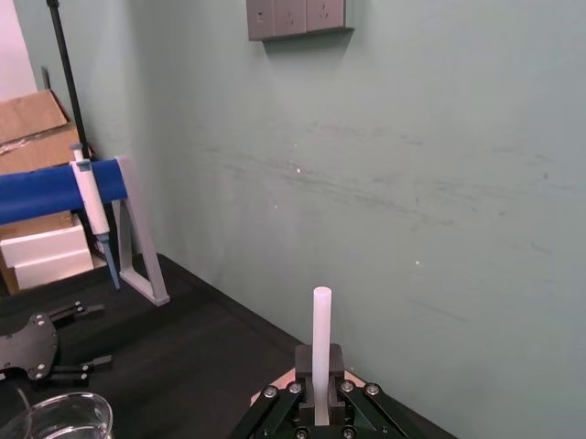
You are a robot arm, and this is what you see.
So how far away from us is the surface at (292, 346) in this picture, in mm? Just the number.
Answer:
581
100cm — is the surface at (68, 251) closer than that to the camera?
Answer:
no
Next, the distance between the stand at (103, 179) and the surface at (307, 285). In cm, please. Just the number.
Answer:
56.4
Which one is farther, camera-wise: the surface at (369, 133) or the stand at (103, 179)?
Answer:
surface at (369, 133)
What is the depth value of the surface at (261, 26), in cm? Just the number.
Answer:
77.9
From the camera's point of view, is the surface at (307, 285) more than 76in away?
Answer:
no
